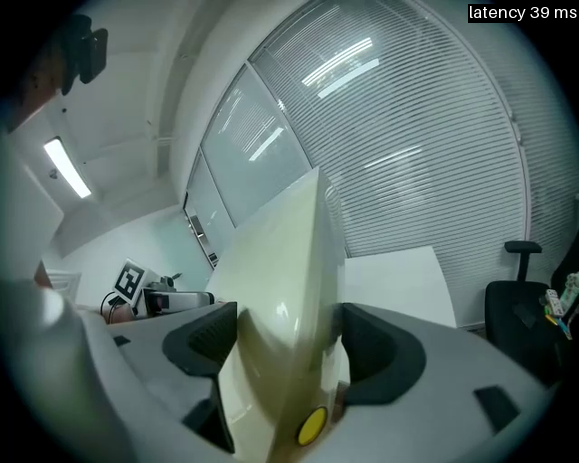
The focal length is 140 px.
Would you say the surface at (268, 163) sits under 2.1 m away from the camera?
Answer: yes
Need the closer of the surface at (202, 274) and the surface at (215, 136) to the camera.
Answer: the surface at (215, 136)
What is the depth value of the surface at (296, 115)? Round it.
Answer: 0.64 m
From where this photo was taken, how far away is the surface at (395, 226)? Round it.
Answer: 0.57 m
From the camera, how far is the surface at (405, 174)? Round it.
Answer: 0.47 m
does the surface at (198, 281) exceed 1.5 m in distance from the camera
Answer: yes
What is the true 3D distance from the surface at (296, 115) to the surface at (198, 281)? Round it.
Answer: 3.17 m
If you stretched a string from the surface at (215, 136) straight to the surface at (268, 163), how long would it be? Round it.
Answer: 0.80 m
